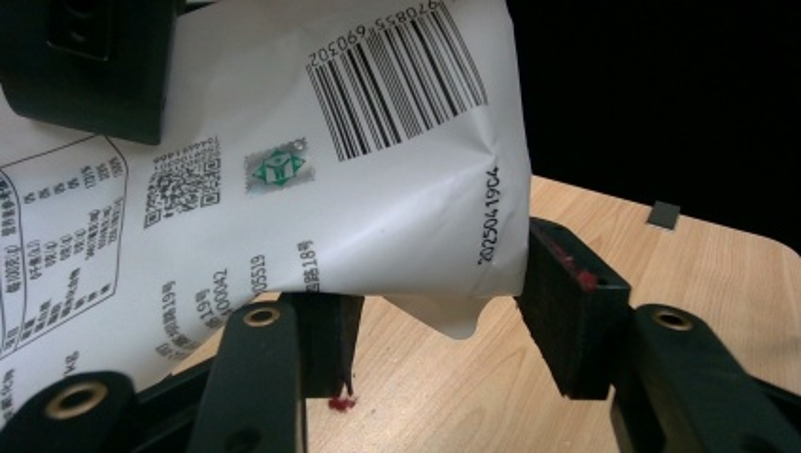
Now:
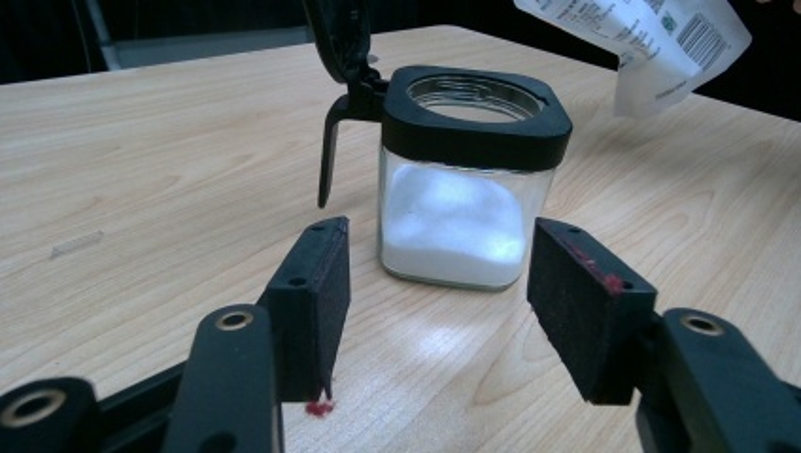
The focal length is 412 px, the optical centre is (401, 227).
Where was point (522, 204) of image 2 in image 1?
out of view
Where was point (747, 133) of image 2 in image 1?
[579, 228]
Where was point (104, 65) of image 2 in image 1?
out of view
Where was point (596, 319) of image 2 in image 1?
on the gripper
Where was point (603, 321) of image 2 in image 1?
on the gripper
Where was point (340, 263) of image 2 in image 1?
on the gripper
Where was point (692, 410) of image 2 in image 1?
on the gripper
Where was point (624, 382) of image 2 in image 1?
on the gripper
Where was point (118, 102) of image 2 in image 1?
out of view
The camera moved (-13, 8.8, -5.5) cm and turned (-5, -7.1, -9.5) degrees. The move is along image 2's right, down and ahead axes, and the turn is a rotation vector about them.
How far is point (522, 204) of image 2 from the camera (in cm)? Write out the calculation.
Same point in image 1: out of view, so can't triangulate
Depth by eye ≈ 16.6 cm
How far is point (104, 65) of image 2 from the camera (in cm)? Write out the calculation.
Same point in image 1: out of view, so can't triangulate
Depth by eye ≈ 133.3 cm
